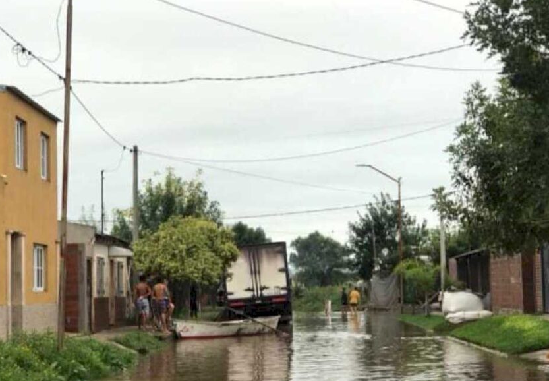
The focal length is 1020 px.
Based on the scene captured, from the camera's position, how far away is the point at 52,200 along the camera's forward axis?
89.4 feet

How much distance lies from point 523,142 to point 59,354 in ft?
32.7

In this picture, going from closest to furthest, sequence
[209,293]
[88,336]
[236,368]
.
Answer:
[236,368], [88,336], [209,293]

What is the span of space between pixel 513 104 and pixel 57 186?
56.7 feet

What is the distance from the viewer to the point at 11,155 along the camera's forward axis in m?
23.2

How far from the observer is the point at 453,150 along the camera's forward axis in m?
18.5

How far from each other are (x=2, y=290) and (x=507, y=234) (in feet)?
35.3

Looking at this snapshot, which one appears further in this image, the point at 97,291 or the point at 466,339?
the point at 97,291

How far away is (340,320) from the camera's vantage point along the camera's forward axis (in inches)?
1924

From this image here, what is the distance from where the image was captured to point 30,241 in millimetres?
24834

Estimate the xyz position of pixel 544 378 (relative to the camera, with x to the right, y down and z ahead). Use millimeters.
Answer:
(4620, 3224, 17334)

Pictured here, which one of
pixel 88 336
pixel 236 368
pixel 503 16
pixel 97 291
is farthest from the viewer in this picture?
pixel 97 291

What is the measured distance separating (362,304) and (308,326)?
27514 mm

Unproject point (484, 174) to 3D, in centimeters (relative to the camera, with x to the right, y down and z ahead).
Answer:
(365, -28, 1763)

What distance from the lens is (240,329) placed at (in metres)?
33.0

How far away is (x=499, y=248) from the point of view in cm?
1869

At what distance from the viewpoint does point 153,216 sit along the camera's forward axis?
176 feet

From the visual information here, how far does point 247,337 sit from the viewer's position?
3289 centimetres

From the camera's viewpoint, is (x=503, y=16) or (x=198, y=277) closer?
(x=503, y=16)

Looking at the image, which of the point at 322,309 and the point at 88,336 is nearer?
the point at 88,336

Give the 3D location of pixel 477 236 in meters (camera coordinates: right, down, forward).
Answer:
(3.76, 0.86, 18.81)

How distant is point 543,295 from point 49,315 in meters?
17.7

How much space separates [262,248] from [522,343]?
1710 cm
